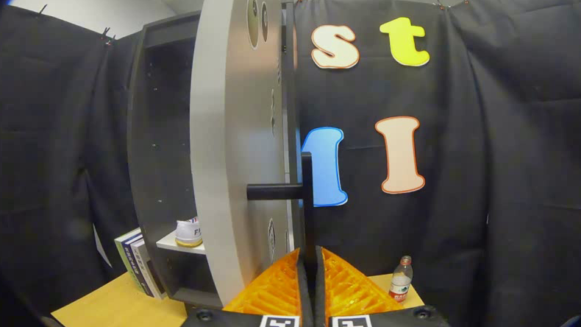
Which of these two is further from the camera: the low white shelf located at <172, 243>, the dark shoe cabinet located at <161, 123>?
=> The dark shoe cabinet
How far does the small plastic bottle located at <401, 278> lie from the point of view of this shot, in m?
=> 0.565 metres
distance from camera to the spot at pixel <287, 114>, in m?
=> 0.420 metres
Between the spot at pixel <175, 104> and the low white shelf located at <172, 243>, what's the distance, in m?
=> 0.454 metres
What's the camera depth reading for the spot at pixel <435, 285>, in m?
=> 0.727 metres
